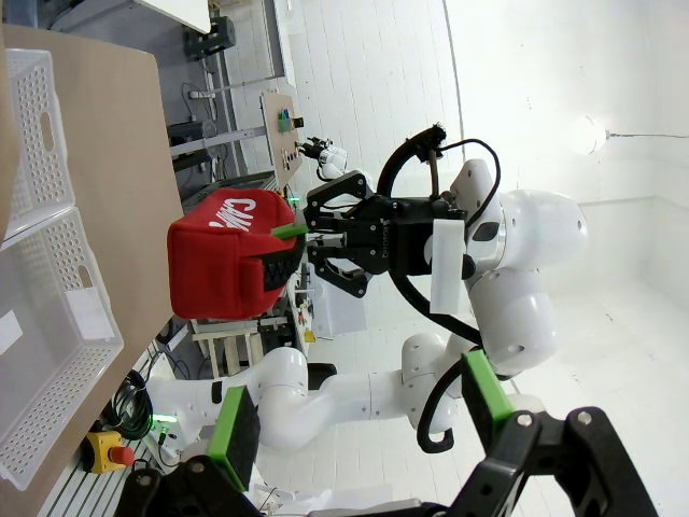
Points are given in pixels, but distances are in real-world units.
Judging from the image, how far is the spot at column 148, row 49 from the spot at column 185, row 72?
Approx. 0.71 m.
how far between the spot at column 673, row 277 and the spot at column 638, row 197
Approx. 1.20 m.
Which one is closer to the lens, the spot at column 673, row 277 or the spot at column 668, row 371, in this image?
The spot at column 668, row 371.
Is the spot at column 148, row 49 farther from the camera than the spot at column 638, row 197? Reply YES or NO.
NO.
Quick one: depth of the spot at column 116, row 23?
Approx. 1.80 m.
